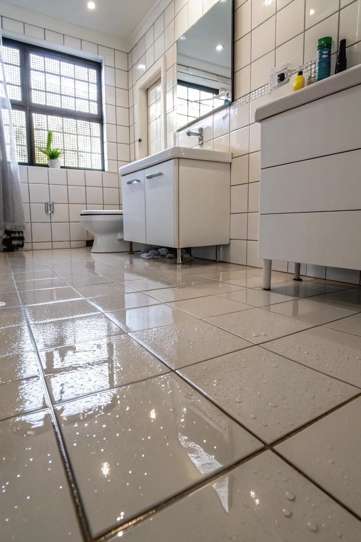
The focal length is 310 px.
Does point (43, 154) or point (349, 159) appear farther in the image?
point (43, 154)

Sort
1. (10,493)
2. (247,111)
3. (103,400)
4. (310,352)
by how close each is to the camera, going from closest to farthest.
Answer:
(10,493), (103,400), (310,352), (247,111)

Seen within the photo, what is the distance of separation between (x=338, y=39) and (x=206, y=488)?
1.86m

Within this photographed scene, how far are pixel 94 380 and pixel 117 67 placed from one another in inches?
160

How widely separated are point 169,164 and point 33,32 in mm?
2556

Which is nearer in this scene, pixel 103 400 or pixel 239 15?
pixel 103 400

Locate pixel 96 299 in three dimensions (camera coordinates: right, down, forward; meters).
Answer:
(-0.33, 0.11, 1.23)

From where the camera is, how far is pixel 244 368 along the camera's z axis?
25.2 inches

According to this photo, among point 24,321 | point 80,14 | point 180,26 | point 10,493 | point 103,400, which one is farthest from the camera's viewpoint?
point 80,14

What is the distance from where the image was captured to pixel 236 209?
7.16 feet

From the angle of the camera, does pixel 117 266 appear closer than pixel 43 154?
Yes

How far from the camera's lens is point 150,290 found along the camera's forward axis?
1.37m

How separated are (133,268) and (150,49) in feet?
8.11

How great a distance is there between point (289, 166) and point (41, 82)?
343cm

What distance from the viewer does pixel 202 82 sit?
2373 millimetres

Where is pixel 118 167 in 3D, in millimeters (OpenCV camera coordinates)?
(-748, -1263, 3803)

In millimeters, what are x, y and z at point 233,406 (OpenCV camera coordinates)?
(87, 220, 510)

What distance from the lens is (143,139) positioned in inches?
140

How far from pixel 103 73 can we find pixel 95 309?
3580 mm

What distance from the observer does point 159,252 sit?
8.33 feet

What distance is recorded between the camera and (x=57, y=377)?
2.01 feet

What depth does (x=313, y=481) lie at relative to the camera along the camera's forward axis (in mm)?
362

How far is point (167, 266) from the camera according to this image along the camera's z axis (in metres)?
2.08
